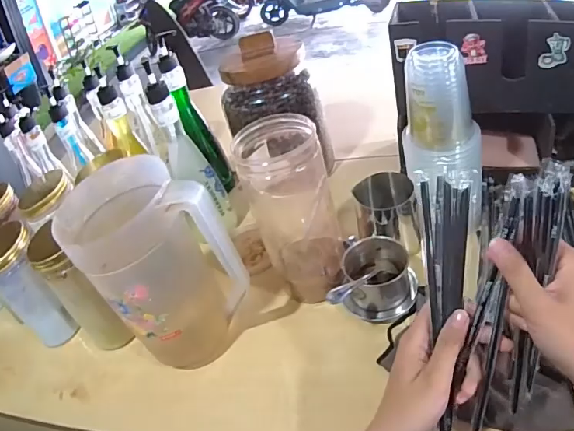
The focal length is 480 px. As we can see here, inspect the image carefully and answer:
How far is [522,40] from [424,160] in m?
0.21

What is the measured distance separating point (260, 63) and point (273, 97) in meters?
0.05

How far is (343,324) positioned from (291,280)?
0.08 m

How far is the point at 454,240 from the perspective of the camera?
1.067 feet

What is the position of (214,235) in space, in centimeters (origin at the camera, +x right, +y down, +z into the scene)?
(-6.8, 1.7, 44.0)

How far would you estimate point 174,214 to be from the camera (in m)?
0.45

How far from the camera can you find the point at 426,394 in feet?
1.01

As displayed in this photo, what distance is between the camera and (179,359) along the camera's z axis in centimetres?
55.6

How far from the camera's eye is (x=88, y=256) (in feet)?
1.37

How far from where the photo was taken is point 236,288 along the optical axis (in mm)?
503

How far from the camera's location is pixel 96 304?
0.54 metres

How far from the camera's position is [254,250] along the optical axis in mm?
663

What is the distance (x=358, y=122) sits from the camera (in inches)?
33.78

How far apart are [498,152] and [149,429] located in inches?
23.10

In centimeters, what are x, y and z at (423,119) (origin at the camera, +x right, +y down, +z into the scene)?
(14.7, -10.7, 50.2)

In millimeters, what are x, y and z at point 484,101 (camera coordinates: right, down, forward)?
(257, -157, 589)
